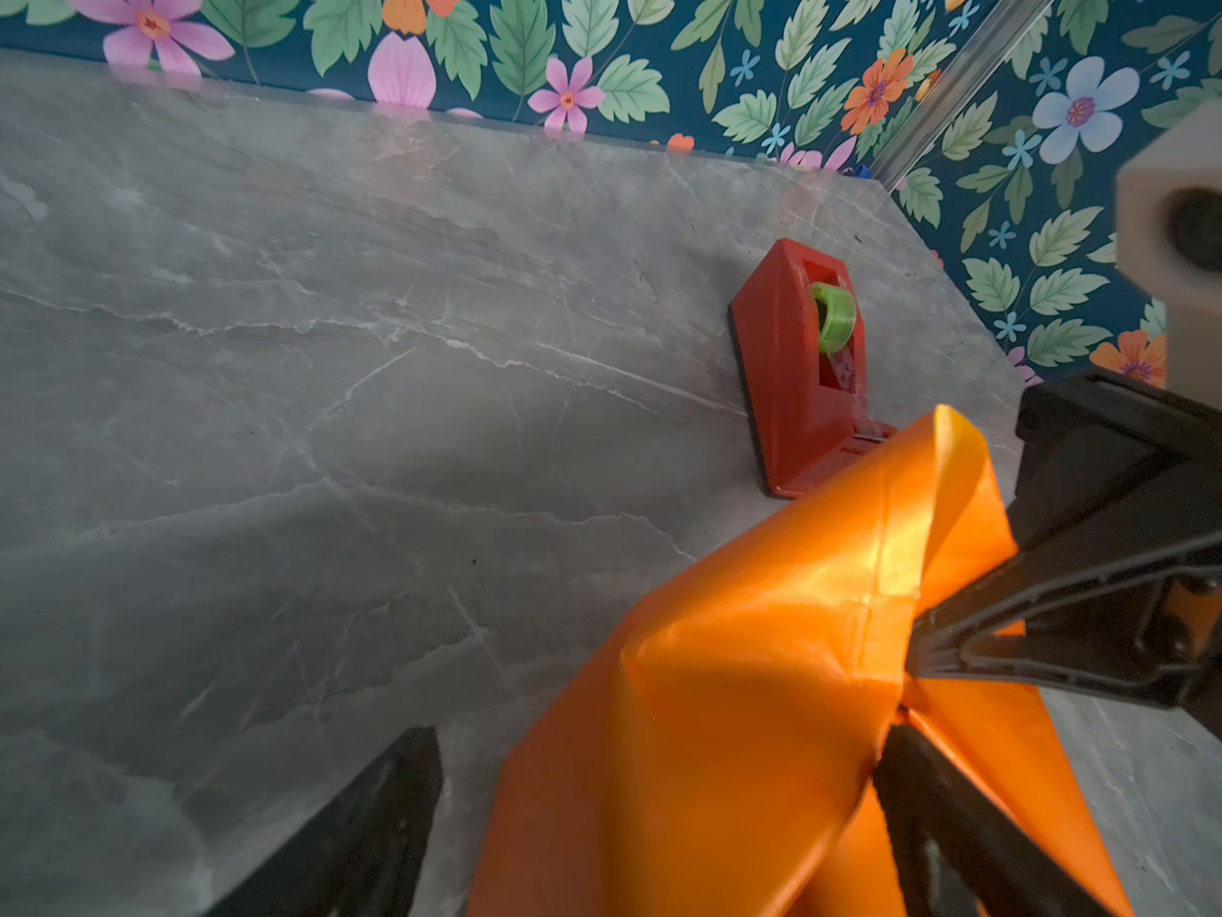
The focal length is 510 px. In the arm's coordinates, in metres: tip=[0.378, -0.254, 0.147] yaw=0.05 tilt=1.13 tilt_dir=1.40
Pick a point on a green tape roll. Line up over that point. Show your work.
Green tape roll: at (840, 307)
Going straight down, the gripper lands at: (511, 808)
Offset right in the picture ≈ 0.143 m
Offset up in the picture ≈ 0.242 m
Picture right, in the arm's axes = (cos(yaw), sin(yaw)) = (cos(0.05), sin(0.05)) = (0.999, 0.050)
Picture up, in the arm's axes = (-sin(yaw), cos(yaw)) = (-0.050, 0.999)
Move = offset right · picture right + offset up · picture up = 0.143 · (0.999, 0.050) + 0.242 · (-0.050, 0.999) = (0.131, 0.249) m
Goal = tip + move = (0.378, -0.254) + (0.131, 0.249) = (0.509, -0.005) m
Length of the move = √(0.131² + 0.249²) = 0.281 m
Lined up before moving (within 0.02 m)? 0.281 ≥ 0.02, so no
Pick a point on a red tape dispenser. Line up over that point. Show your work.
Red tape dispenser: at (794, 310)
Going straight down, the gripper lands at: (511, 808)
Offset right in the picture ≈ 0.121 m
Offset up in the picture ≈ 0.245 m
Picture right, in the arm's axes = (cos(yaw), sin(yaw)) = (cos(0.05), sin(0.05)) = (0.999, 0.050)
Picture up, in the arm's axes = (-sin(yaw), cos(yaw)) = (-0.050, 0.999)
Move = offset right · picture right + offset up · picture up = 0.121 · (0.999, 0.050) + 0.245 · (-0.050, 0.999) = (0.109, 0.251) m
Goal = tip + move = (0.378, -0.254) + (0.109, 0.251) = (0.487, -0.003) m
Length of the move = √(0.109² + 0.251²) = 0.274 m
Lined up before moving (within 0.02 m)? 0.274 ≥ 0.02, so no
